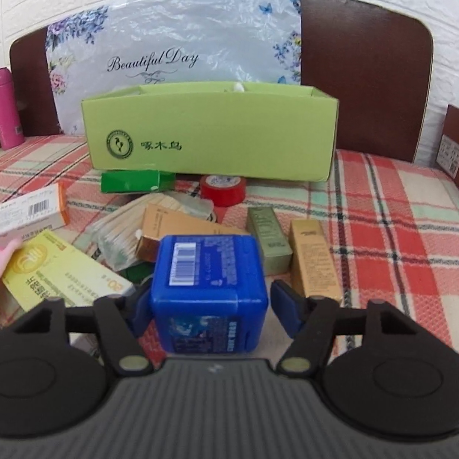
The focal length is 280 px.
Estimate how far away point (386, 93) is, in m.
0.326
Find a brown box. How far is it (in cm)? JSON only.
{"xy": [161, 221], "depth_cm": 18.0}
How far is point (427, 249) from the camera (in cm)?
20.8
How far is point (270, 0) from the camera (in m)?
0.301
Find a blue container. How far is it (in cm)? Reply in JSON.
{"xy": [208, 285], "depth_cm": 12.9}
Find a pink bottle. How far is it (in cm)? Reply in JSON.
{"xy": [2, 94], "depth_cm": 44.0}
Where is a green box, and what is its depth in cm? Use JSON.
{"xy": [270, 131], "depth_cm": 25.6}
